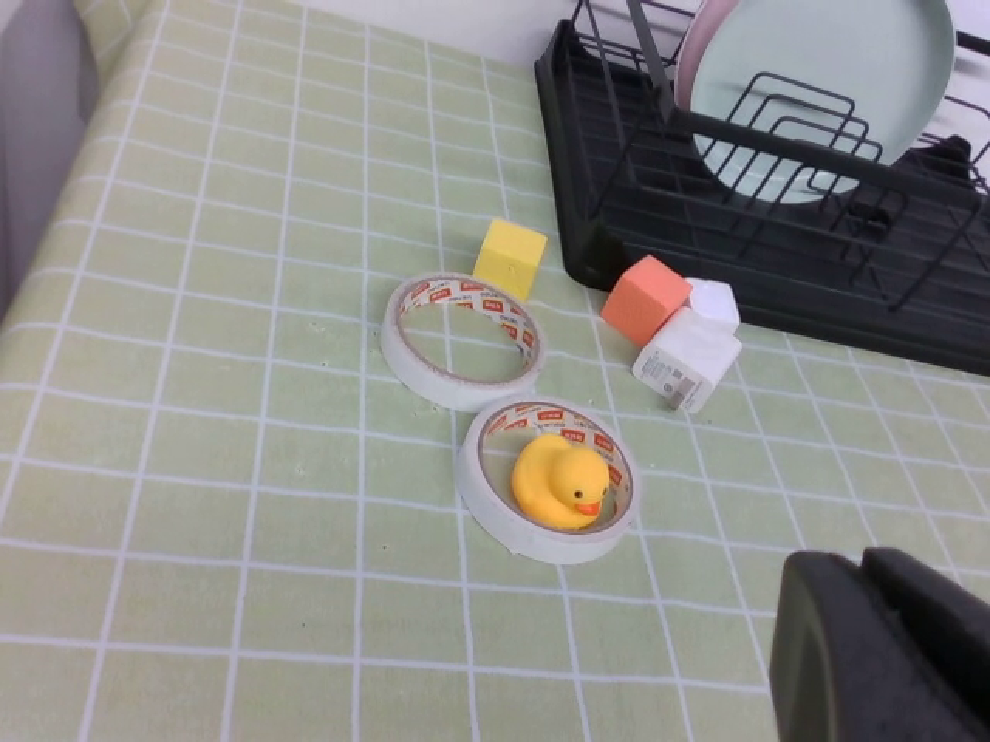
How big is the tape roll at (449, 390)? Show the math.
True span: about 8.9 cm
Edges: (387, 311), (538, 377)
Apparent span = sqrt((538 - 387)^2 + (377 - 311)^2) = 165 px
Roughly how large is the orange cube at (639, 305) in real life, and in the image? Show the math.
True span: about 4.9 cm
Edges: (620, 330), (669, 268)
Apparent span = sqrt((669 - 620)^2 + (330 - 268)^2) = 79 px
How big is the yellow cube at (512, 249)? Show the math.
True span: about 3.8 cm
Edges: (499, 287), (521, 227)
Apparent span = sqrt((521 - 499)^2 + (287 - 227)^2) = 64 px
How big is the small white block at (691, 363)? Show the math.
True span: about 4.5 cm
Edges: (653, 337), (718, 382)
Apparent span = sqrt((718 - 653)^2 + (382 - 337)^2) = 79 px
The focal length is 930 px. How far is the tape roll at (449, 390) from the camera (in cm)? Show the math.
Depth = focal length * true span / apparent span = 930 * 8.9 / 165 = 50.2 cm
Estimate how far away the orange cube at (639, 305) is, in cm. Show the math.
Depth = focal length * true span / apparent span = 930 * 4.9 / 79 = 57.7 cm
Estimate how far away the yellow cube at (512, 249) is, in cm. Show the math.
Depth = focal length * true span / apparent span = 930 * 3.8 / 64 = 55.2 cm
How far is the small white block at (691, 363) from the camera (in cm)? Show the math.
Depth = focal length * true span / apparent span = 930 * 4.5 / 79 = 53.0 cm
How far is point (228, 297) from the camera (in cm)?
50.0
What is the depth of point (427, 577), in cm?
42.0
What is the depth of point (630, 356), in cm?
57.4
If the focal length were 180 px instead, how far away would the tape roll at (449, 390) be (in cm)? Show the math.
Depth = focal length * true span / apparent span = 180 * 8.9 / 165 = 9.7 cm
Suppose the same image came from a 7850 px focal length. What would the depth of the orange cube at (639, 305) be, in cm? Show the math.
Depth = focal length * true span / apparent span = 7850 * 4.9 / 79 = 486.9 cm
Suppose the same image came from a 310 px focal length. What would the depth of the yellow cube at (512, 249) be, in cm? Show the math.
Depth = focal length * true span / apparent span = 310 * 3.8 / 64 = 18.4 cm
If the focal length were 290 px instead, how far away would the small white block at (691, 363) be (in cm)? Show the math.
Depth = focal length * true span / apparent span = 290 * 4.5 / 79 = 16.5 cm
